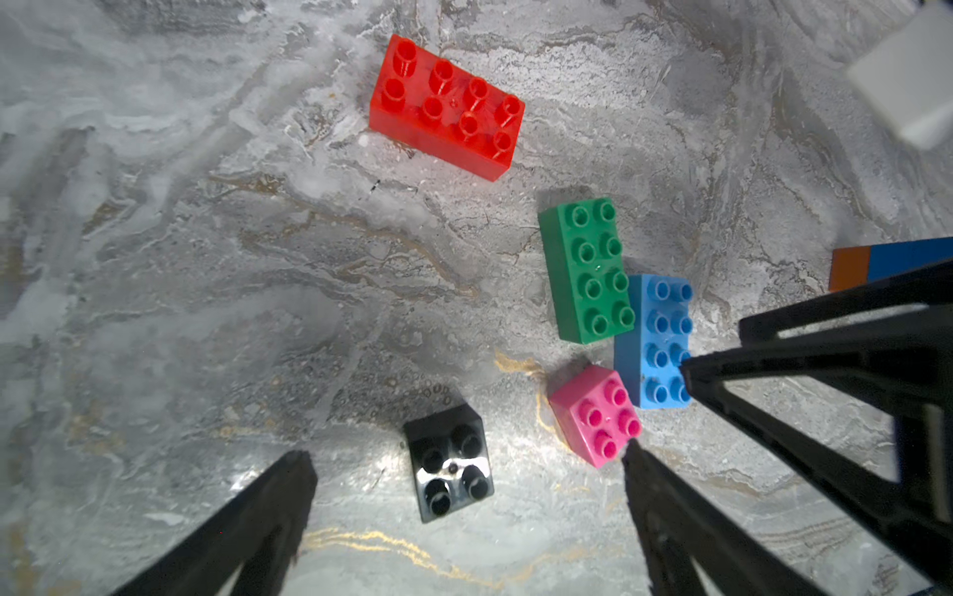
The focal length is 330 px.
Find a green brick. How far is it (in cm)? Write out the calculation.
Pixel: (577, 226)
Edge pixels: (549, 279), (622, 265)
Apparent size = √((622 − 549)² + (279 − 265)²) = 74 px
Physical size ≈ 3.6 cm
Distance from the camera = focal length × physical size ÷ apparent size = 330 × 3.6 ÷ 74 = 16.1 cm
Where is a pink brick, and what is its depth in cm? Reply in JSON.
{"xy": [597, 416], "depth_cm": 15.5}
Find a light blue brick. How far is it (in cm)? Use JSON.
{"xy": [653, 346], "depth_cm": 17.1}
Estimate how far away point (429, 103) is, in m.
0.138
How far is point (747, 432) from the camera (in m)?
0.137
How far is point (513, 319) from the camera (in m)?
0.168
